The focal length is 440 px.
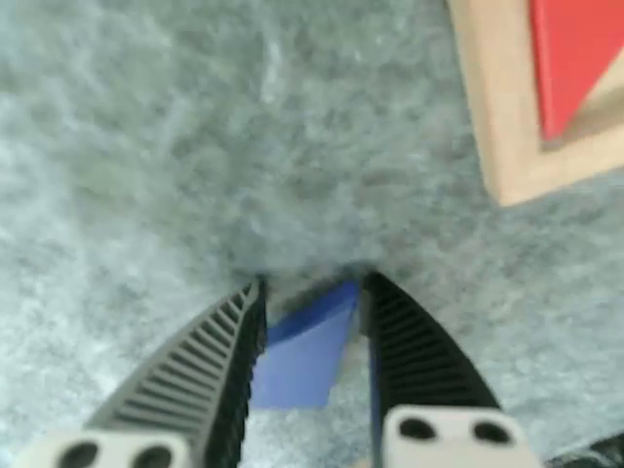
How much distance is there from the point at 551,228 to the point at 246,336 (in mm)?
83

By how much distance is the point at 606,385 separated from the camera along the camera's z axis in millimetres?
163

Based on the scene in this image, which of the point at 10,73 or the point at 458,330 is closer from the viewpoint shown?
the point at 10,73

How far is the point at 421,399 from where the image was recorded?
0.084 metres

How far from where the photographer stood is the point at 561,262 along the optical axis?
123mm

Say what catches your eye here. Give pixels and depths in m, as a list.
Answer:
- tray (492,146): 0.092 m

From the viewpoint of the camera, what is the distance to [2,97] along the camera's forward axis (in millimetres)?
85

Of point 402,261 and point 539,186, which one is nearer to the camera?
point 539,186

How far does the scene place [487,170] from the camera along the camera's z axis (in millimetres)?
100

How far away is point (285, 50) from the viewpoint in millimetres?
85

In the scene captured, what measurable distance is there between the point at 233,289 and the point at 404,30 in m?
0.075

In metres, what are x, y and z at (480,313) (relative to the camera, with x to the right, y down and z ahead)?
(0.051, 0.023, 0.134)

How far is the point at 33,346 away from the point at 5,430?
0.046 meters

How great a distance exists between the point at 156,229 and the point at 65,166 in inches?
0.91

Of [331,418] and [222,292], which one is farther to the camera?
[331,418]

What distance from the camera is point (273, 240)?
11.0 centimetres

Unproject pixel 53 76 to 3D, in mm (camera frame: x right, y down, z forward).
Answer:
(-49, -31, 85)

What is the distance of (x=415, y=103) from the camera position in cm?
9.1
